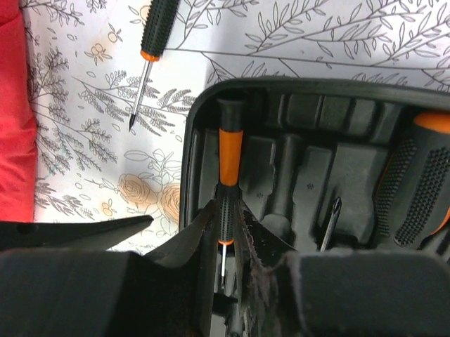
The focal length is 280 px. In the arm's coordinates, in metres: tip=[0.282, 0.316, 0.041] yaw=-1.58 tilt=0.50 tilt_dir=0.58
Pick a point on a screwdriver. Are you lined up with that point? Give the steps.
Screwdriver: pixel (162, 14)
Going straight down, the gripper lands at: (242, 176)
Gap right in the image ≈ -0.041 m
Gap up in the image ≈ 0.093 m
Image right, in the arm's axes = (cos(yaw), sin(yaw)) = (cos(-1.58), sin(-1.58)) = (-0.009, -1.000)
Image up, in the arm's axes = (-sin(yaw), cos(yaw)) = (1.000, -0.009)
Move = gap right · image right + gap up · image up = -0.041 · (-0.009, -1.000) + 0.093 · (1.000, -0.009) = (0.093, 0.040) m
Goal = tip + move = (0.282, 0.316) + (0.093, 0.040) = (0.375, 0.356) m
Length of the move = √(0.093² + 0.040²) = 0.101 m
Lined up (within 0.02 m)? 0.101 ≥ 0.02, so no
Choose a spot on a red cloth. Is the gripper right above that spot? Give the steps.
Red cloth: pixel (17, 122)
Going straight down, the gripper lands at: (242, 176)
Gap right in the image ≈ -0.161 m
Gap up in the image ≈ 0.029 m
Image right, in the arm's axes = (cos(yaw), sin(yaw)) = (cos(-1.58), sin(-1.58)) = (-0.009, -1.000)
Image up, in the arm's axes = (-sin(yaw), cos(yaw)) = (1.000, -0.009)
Move = gap right · image right + gap up · image up = -0.161 · (-0.009, -1.000) + 0.029 · (1.000, -0.009) = (0.030, 0.161) m
Goal = tip + move = (0.282, 0.316) + (0.030, 0.161) = (0.312, 0.477) m
Length of the move = √(0.030² + 0.161²) = 0.164 m
Lined up (within 0.02 m)? 0.164 ≥ 0.02, so no
